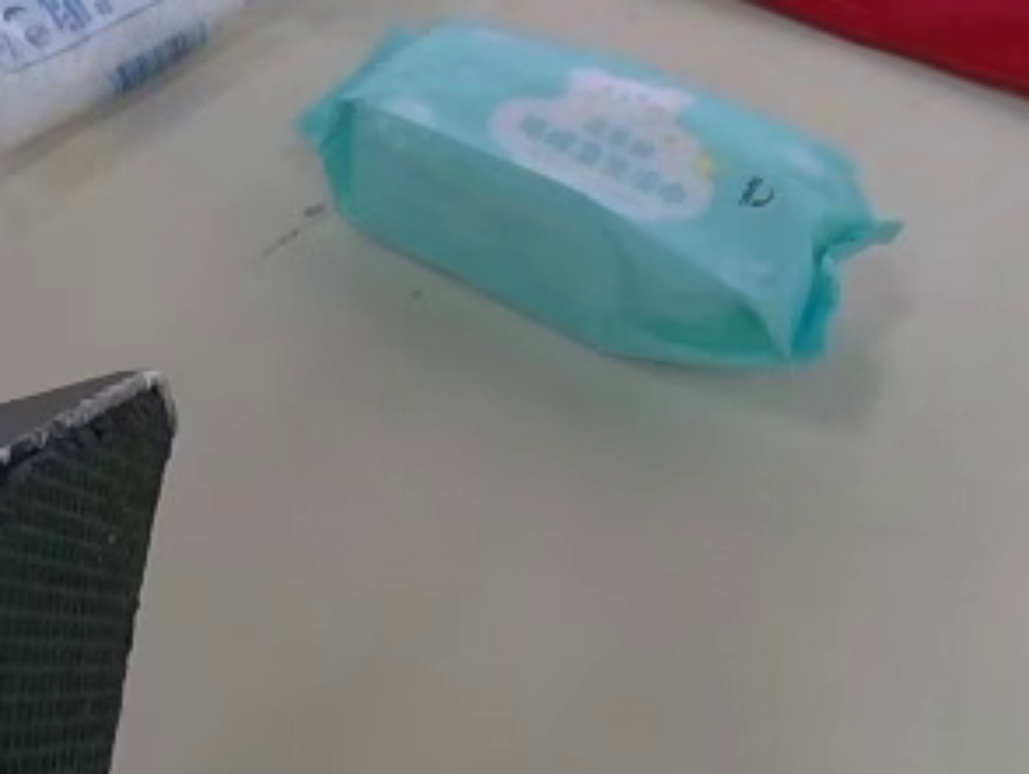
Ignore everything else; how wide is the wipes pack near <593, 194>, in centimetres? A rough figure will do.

Close to 5cm.

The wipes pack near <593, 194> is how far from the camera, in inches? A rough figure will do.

The wipes pack near <593, 194> sits about 9in away.

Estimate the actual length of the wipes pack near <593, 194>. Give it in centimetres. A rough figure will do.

9cm or so.

